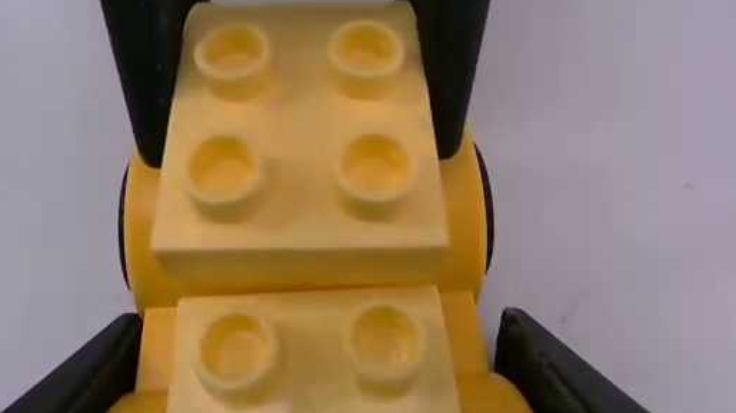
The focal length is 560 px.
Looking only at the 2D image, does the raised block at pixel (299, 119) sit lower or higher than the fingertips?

higher

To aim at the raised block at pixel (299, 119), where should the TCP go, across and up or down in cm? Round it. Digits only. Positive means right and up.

[0, 4]

